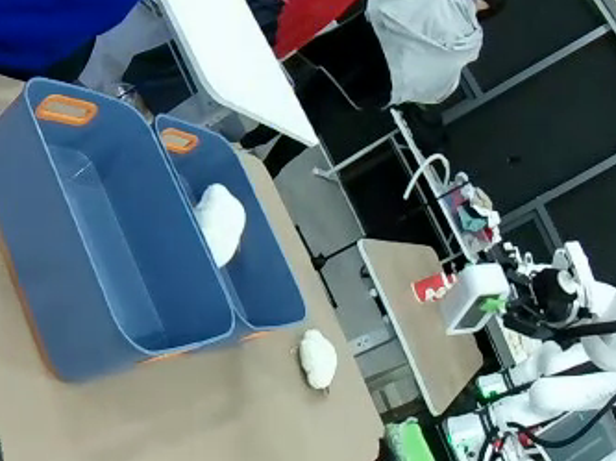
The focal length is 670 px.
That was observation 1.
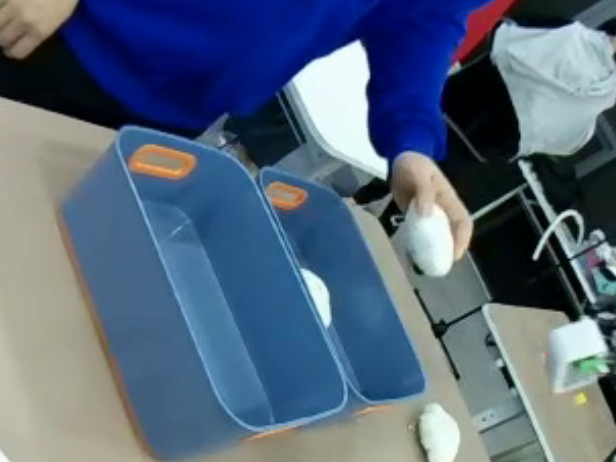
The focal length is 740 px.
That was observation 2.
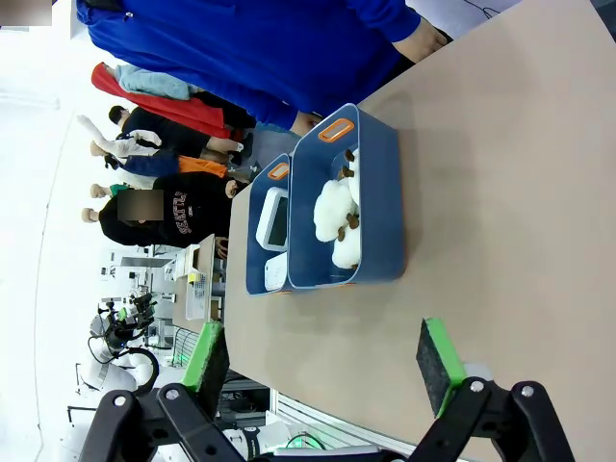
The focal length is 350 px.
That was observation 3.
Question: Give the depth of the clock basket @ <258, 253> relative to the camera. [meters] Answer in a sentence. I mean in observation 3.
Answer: The clock basket @ <258, 253> lies at roughly 0.79 m from the camera.

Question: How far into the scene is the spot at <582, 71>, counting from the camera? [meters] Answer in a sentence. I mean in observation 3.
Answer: The distance from the camera to the spot at <582, 71> comes out to 0.27 m.

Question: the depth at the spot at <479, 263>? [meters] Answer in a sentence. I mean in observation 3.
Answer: The estimated depth of the spot at <479, 263> from the camera is 0.39 m.

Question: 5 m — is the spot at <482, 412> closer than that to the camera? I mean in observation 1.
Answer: yes

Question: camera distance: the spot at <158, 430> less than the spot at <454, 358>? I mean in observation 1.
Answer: yes

